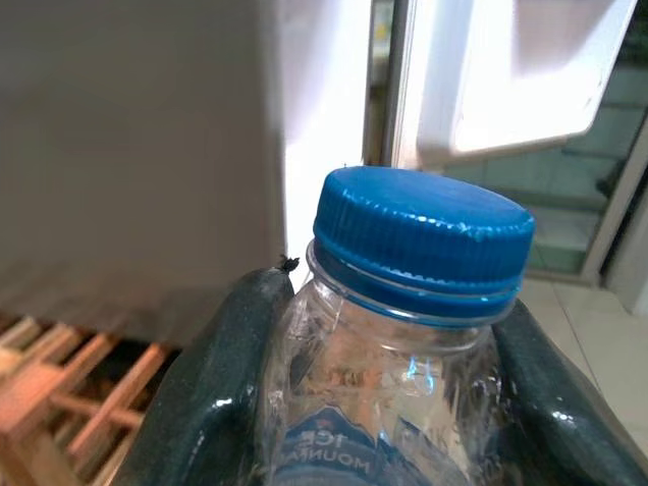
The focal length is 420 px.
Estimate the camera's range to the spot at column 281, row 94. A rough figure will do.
8 in.
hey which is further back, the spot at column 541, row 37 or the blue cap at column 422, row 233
The spot at column 541, row 37.
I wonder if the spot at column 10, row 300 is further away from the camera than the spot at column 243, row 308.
Yes.
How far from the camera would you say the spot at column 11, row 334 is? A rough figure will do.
12 in.
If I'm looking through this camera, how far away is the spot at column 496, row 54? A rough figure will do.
22 in.
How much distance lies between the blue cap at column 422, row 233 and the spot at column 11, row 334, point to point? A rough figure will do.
14 in.
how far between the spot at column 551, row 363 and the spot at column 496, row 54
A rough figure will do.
24 in.
